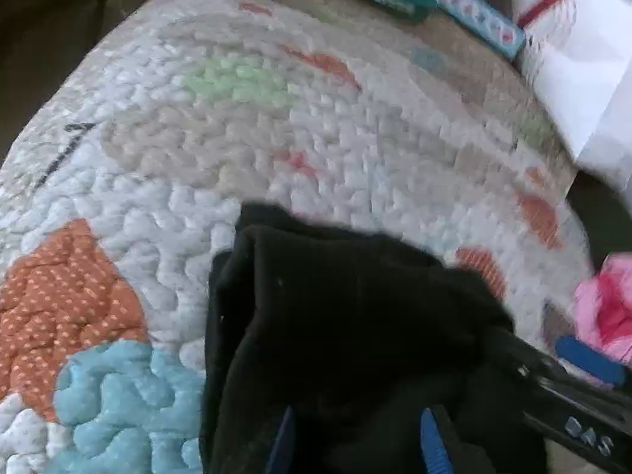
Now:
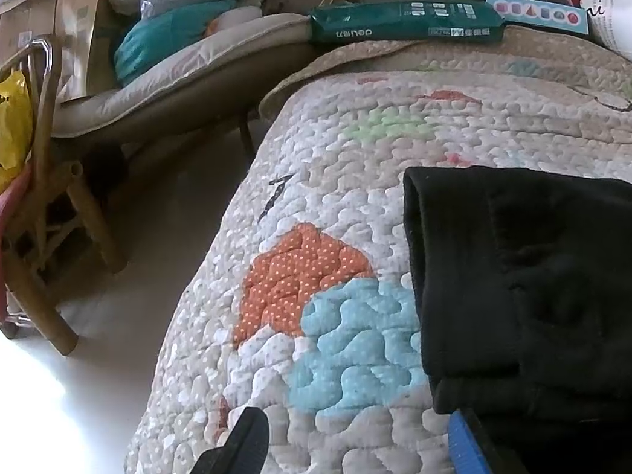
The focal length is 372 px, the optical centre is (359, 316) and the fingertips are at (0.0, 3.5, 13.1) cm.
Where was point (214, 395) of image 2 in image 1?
out of view
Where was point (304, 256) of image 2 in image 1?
[68, 283]
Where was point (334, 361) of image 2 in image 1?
[92, 468]
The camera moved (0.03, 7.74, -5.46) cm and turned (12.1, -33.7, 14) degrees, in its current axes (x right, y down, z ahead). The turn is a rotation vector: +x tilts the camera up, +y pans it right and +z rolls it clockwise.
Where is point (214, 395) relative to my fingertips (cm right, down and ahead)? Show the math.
Match in image 1: out of view, so can't triangulate
Estimated depth ≈ 18.0 cm
Right of the camera ≈ -7.5 cm
Down from the camera ≈ 4.1 cm
Offset = (right, down, depth) - fingertips = (-7.5, 4.1, 18.0) - (0.0, 3.5, 13.1) = (-7.5, 0.6, 4.9) cm
Would closing now pinch that exact spot? no
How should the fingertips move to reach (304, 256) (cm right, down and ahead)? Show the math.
Match in image 1: (68, 283)
Lens distortion: large, but it has little effect on this depth
With the camera's turn undone = (68, 283) rotated by (-12.1, 33.7, -14) degrees = (337, 396)
Disparity in y = 396 - 256 = 140 px
Pixels from centre = 396 - 316 = 80 px
Depth = (focal length * move down - pixels from centre * move ahead) / disparity = (372 * 7.74 - 80 * (-5.46)) / 140 = (2879.28 - (-436.8)) / 140 = 3316.08 / 140 = 23.7 cm
Right of the camera = (x - centre x) * depth / focal length = (304 - 359) * 23.7 / 372 = -3.5 cm
Down from the camera = (y - centre y) * depth / focal length = (256 - 316) * 23.7 / 372 = -3.8 cm
Offset = (right, down, depth) - fingertips = (-3.5, -3.8, 23.7) - (0.0, 3.5, 13.1) = (-3.5, -7.3, 10.6) cm
Would closing now pinch that exact spot? no
